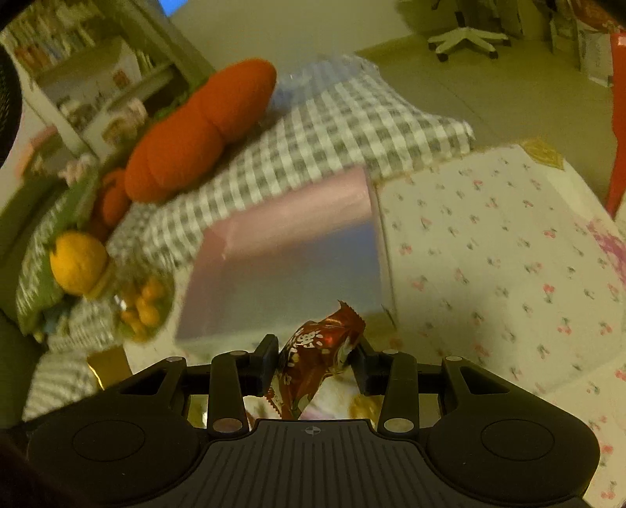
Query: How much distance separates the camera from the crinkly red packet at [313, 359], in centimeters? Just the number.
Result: 12.0
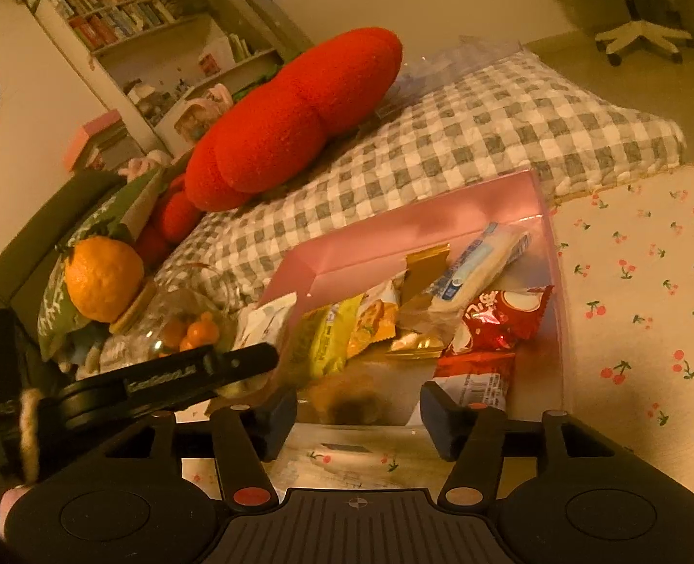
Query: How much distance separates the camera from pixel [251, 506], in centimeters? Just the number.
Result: 5.2
